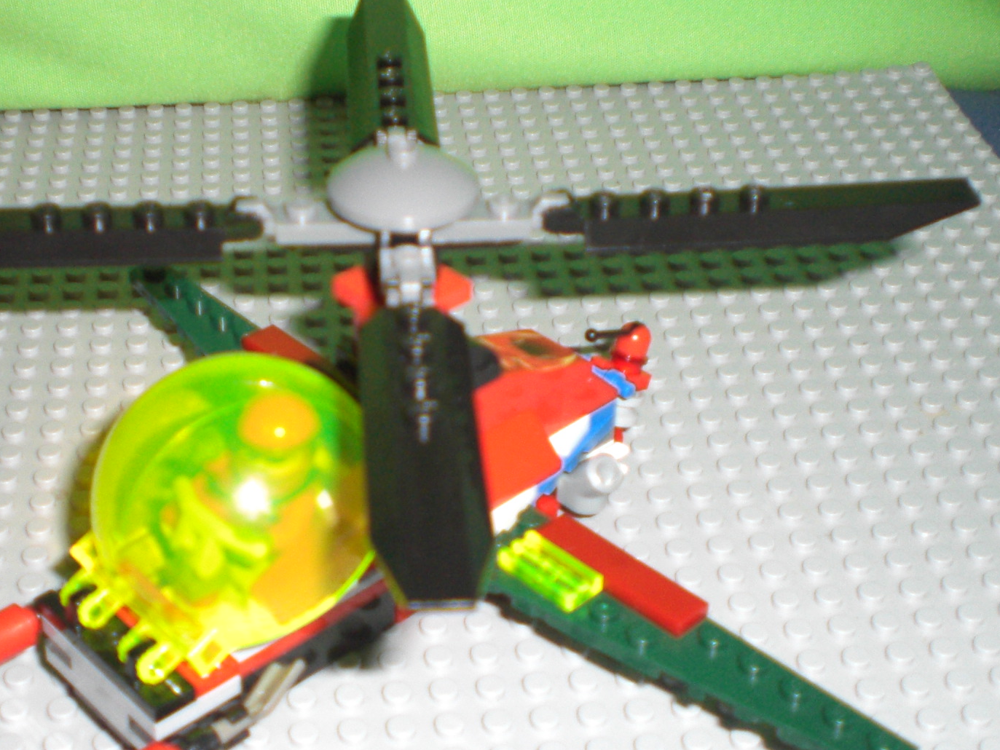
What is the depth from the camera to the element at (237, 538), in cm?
25.9
